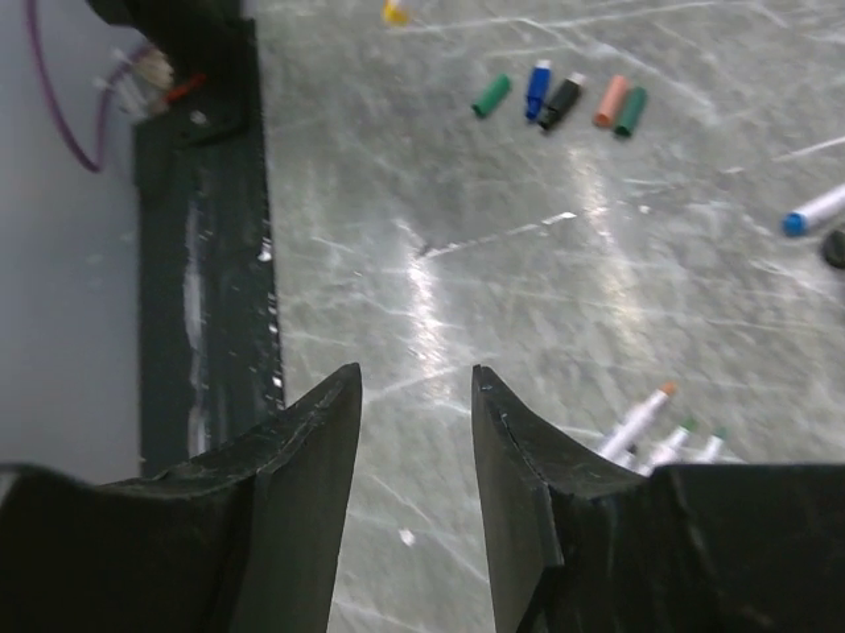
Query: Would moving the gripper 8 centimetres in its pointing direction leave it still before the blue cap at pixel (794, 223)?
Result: yes
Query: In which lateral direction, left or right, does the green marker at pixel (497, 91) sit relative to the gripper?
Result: right
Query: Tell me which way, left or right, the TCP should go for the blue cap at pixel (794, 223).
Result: right
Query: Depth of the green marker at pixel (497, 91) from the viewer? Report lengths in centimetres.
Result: 35.8 centimetres
